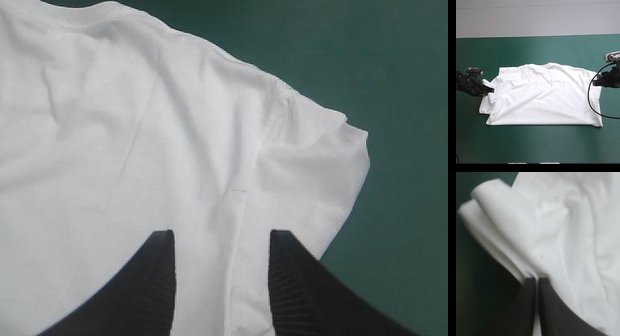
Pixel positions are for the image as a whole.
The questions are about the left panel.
Q: How far would I have to move to get from the surface at (238, 68) to the surface at (206, 96) in a straight line?
A: Straight-line distance, the surface at (238, 68) to the surface at (206, 96): 3.7 cm.
Q: Could you estimate how far the surface at (109, 330) is from the camera?
A: The surface at (109, 330) lies at roughly 7.1 cm from the camera.
Q: Tell me which of the surface at (175, 218) and the surface at (156, 44) sits nearer to the lens.
A: Of the two, the surface at (175, 218) and the surface at (156, 44), the one nearest the camera is the surface at (175, 218).
